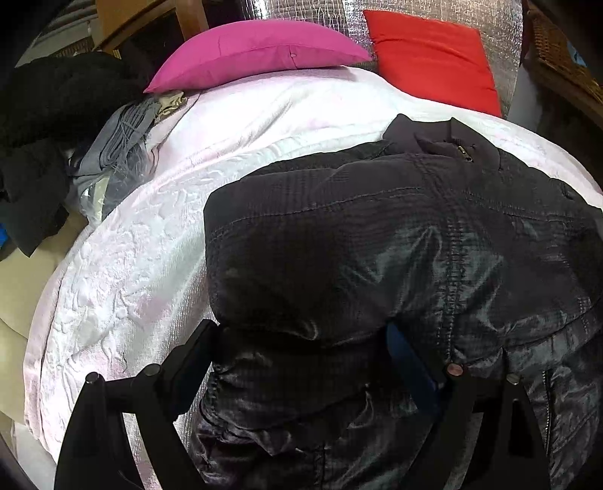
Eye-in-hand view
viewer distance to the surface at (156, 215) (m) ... 0.260
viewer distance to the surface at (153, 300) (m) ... 0.169
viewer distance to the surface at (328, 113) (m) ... 0.286
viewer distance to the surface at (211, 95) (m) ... 0.311
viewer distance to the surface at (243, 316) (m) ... 0.108
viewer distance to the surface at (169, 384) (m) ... 0.062
